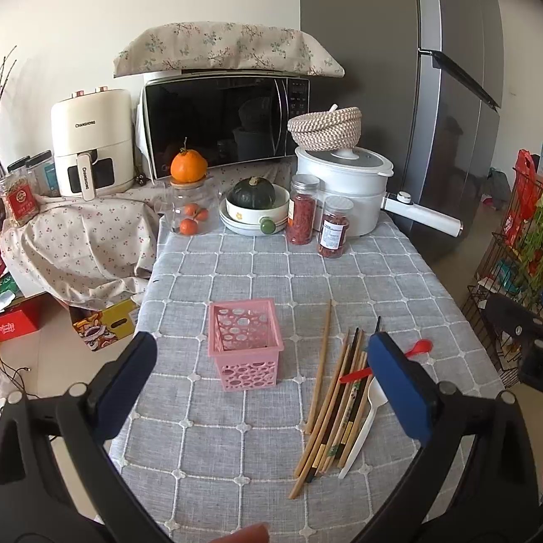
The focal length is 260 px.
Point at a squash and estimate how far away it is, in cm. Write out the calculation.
Position in the image: (255, 193)
Edge pixels: (229, 193), (275, 193)
Apparent span = 275 - 229 = 46 px
True span ~ 10.4 cm
Depth = focal length * true span / apparent span = 260 * 10.4 / 46 = 58.8 cm
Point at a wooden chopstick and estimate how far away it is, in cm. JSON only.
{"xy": [329, 308], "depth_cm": 41.3}
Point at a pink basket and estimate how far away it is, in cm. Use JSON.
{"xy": [234, 342], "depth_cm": 34.0}
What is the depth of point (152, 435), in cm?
24.1
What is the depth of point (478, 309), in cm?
50.9
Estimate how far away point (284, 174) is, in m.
0.77
